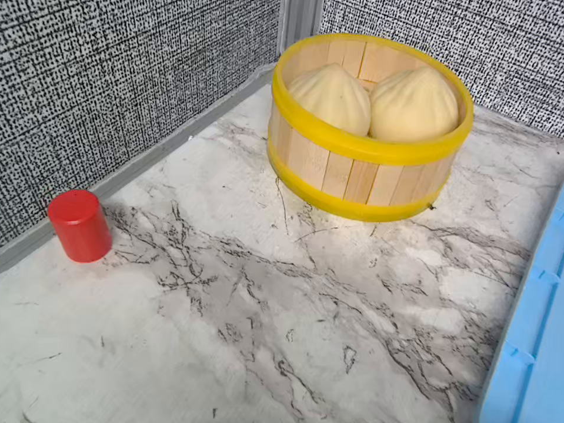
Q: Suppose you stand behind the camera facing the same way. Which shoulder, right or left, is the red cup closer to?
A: left
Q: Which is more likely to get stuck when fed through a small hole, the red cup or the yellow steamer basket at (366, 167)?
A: the yellow steamer basket
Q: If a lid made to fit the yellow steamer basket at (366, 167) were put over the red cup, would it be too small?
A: no
